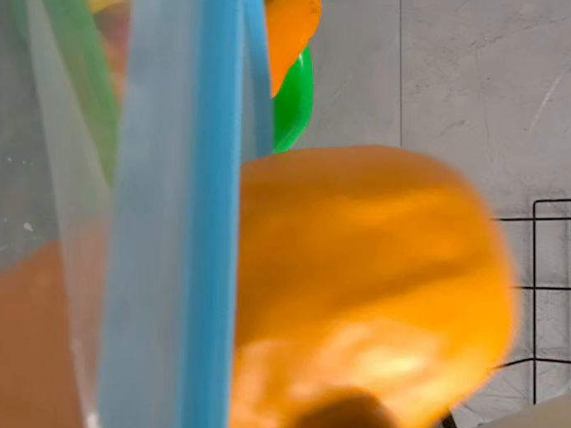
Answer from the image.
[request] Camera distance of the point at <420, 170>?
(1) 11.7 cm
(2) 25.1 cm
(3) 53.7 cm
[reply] 1
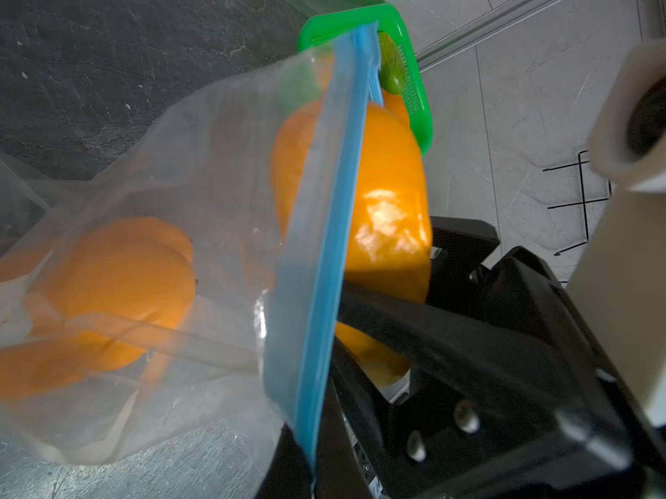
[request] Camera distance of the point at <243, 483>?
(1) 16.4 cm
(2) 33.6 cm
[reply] 2
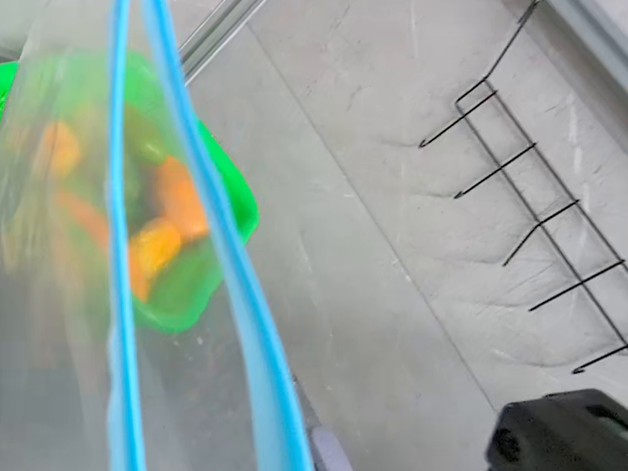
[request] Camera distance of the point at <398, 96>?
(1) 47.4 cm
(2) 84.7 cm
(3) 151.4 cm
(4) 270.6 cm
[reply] 2
